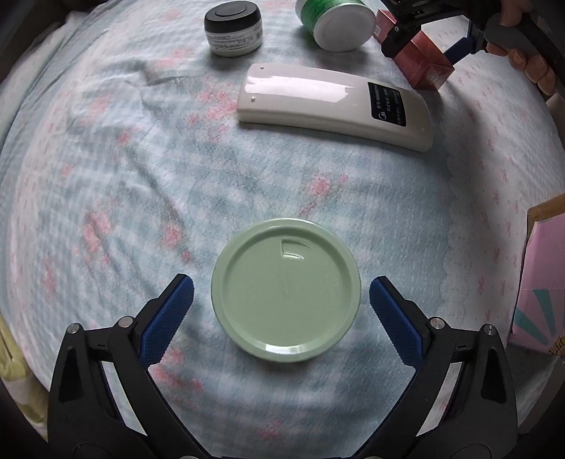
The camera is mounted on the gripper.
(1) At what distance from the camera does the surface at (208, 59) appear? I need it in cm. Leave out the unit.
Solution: 16.4
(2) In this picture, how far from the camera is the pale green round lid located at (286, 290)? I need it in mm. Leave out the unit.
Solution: 93
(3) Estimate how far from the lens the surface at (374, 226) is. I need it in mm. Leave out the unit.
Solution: 135
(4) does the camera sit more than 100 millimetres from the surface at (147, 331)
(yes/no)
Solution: no
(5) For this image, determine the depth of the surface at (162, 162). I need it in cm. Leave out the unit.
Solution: 14.3
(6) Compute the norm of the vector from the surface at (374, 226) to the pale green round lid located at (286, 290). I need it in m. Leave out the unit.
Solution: 0.077
